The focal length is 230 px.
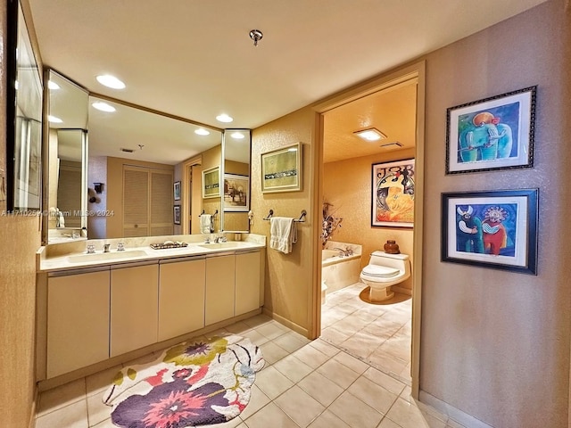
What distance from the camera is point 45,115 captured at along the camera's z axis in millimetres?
1743

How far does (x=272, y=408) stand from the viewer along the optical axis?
149 cm

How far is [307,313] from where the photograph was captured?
2.35 m

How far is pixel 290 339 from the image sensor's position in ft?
7.63

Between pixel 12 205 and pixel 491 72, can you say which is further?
pixel 491 72

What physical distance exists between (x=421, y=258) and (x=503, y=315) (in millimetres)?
481

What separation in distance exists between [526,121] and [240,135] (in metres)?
2.63

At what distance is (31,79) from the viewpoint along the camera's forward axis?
1.18 meters

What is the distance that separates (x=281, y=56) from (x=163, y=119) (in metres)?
1.60

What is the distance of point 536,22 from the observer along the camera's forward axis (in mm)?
1170

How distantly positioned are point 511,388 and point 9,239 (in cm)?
247

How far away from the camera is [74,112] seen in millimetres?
1980

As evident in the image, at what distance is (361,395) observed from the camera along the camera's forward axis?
1614 millimetres

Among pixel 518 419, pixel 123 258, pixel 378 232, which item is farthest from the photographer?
pixel 378 232

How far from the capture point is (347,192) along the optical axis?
4355mm

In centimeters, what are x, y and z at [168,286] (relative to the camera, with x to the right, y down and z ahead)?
(-108, 67, 211)

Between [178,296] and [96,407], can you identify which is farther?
[178,296]

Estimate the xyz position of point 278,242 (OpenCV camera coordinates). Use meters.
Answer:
(-0.07, 0.32, 2.54)

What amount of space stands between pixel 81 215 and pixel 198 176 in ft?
3.86

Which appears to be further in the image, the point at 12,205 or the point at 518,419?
the point at 518,419

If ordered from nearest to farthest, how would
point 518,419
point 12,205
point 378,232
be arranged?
point 12,205 → point 518,419 → point 378,232

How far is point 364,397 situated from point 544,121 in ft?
6.36

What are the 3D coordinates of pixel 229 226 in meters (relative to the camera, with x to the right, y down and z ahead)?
(-0.73, 0.16, 3.03)
